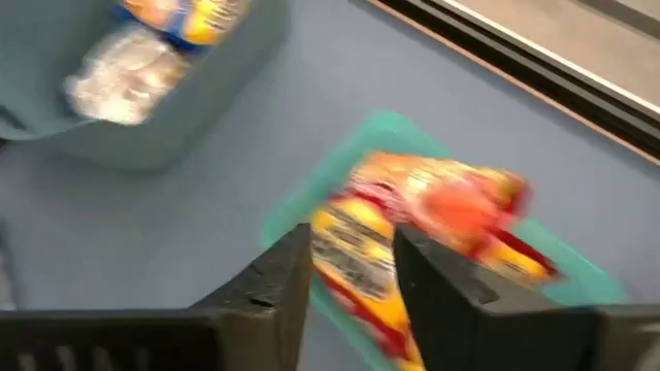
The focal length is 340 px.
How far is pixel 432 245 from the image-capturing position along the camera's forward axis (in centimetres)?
8.8

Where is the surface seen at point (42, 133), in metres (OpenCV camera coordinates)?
(-0.205, -0.038, 0.239)

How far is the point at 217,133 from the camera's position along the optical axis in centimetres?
31.5

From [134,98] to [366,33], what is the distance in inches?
8.75

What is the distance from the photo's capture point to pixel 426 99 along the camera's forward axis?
0.972 feet

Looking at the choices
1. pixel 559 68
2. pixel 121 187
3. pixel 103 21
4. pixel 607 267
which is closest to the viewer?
pixel 607 267

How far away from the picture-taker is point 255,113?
1.035ft

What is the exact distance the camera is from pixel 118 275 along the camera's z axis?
28.5 centimetres

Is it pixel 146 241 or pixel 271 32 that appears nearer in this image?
pixel 146 241

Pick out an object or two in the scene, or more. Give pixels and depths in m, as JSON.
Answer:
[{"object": "red-and-yellow packet", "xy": [356, 253], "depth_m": 0.185}, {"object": "teal bin", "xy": [387, 134], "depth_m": 0.236}]

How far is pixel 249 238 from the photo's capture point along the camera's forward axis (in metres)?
0.279

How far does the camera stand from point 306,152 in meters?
0.296

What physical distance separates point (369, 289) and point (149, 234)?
213mm

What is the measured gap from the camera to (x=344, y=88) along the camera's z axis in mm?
311

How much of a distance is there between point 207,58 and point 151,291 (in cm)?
19.9

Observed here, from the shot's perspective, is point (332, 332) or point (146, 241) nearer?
point (332, 332)

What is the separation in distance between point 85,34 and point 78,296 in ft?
0.872

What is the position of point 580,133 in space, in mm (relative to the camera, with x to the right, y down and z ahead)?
(201, -42, 269)
